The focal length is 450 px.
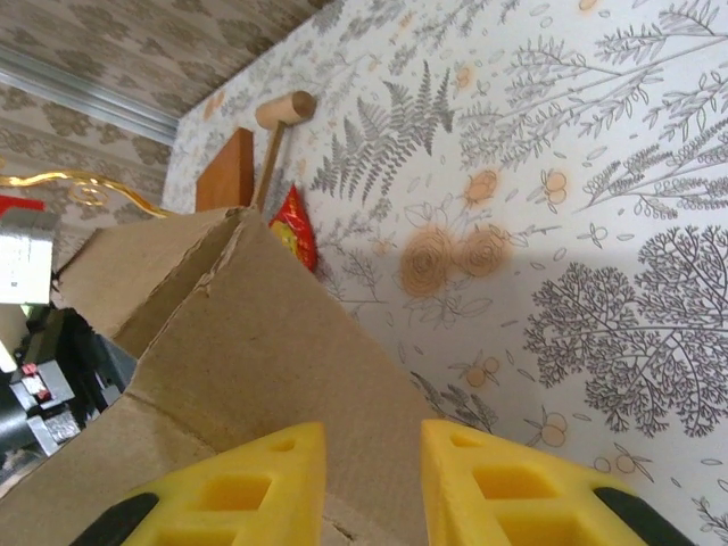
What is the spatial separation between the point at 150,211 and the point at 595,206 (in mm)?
415

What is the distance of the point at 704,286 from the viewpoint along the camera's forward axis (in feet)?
0.548

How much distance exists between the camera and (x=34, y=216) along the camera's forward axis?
0.218 metres

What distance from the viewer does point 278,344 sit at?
0.339 ft

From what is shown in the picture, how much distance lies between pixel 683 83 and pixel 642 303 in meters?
0.096

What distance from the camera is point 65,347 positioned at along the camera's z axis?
0.226 metres

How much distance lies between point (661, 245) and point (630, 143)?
0.164ft

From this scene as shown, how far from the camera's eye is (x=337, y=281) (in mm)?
340

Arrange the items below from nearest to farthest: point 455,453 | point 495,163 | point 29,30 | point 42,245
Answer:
point 455,453
point 42,245
point 495,163
point 29,30

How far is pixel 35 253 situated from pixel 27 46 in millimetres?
651

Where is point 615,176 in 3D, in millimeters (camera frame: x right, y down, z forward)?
(113, -43, 200)

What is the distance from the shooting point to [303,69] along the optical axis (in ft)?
1.500

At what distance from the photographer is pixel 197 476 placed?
0.069 metres

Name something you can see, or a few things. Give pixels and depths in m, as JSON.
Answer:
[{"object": "small mallet", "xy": [284, 112], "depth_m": 0.417}, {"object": "wooden board", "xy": [228, 171], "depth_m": 0.507}]

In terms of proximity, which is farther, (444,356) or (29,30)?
(29,30)

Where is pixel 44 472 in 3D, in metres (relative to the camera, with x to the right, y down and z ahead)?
(-0.071, 0.044, 0.096)

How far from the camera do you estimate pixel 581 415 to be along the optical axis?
0.191 meters

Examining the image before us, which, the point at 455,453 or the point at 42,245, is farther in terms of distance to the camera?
the point at 42,245
